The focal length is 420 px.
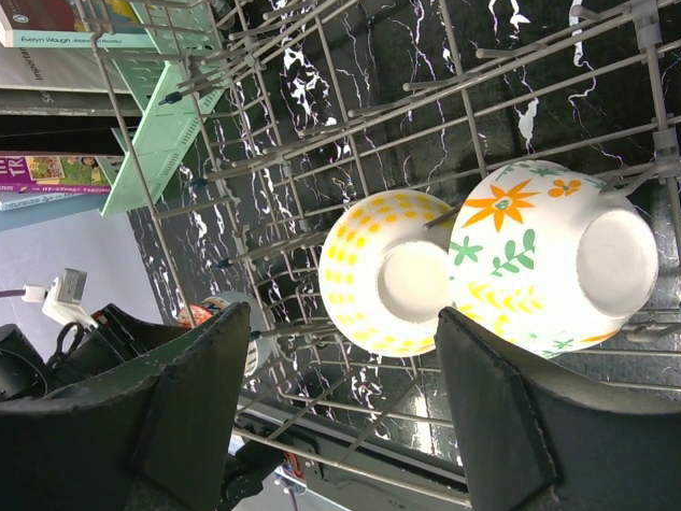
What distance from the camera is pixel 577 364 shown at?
1.142 feet

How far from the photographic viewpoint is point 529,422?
0.074 metres

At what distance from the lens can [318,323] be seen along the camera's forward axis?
21.19 inches

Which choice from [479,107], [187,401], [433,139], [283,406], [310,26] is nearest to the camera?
[187,401]

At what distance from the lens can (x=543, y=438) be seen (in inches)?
2.72

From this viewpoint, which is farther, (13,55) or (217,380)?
(13,55)

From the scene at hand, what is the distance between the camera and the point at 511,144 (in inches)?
12.83

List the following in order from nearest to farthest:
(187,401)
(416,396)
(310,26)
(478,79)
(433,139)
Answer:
(187,401) → (478,79) → (433,139) → (310,26) → (416,396)

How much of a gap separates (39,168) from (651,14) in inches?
26.11

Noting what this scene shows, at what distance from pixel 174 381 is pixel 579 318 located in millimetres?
189

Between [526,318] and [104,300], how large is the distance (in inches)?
30.53

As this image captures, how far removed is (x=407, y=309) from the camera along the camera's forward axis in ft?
0.853

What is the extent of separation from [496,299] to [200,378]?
0.533 ft

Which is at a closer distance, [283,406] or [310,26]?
[310,26]

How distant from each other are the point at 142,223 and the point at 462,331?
0.757 metres

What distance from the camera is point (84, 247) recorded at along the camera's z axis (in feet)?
2.452

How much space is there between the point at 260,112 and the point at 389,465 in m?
0.469

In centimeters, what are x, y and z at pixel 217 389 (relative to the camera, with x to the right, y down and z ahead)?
(-3.3, 3.6, 11.3)

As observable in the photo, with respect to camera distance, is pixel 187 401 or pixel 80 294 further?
pixel 80 294

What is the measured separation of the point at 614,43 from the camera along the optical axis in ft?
0.876

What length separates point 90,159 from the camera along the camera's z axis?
23.59 inches

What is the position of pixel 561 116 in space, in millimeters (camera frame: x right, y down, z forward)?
(158, -99, 299)

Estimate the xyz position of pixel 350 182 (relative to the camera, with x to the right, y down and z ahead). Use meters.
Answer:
(0.010, -0.075, 0.437)
